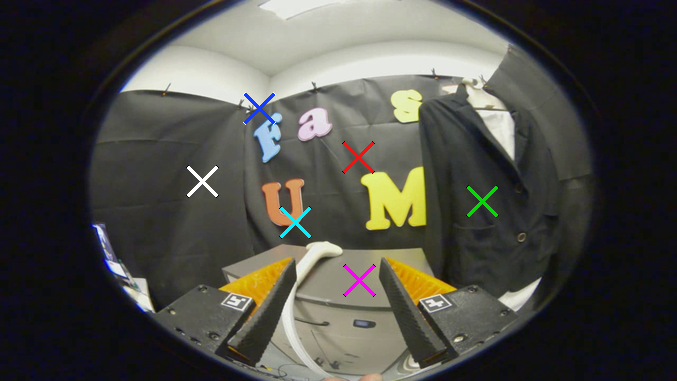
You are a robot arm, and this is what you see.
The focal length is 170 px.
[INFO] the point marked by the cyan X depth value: 90.5 cm
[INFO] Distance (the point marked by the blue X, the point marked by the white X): 69.5 cm
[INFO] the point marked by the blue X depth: 95.5 cm
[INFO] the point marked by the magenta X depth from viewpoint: 31.8 cm
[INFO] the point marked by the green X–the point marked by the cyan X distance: 86.0 cm
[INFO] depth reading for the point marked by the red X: 80.5 cm
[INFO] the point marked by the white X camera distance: 66.7 cm
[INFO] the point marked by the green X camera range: 25.3 cm
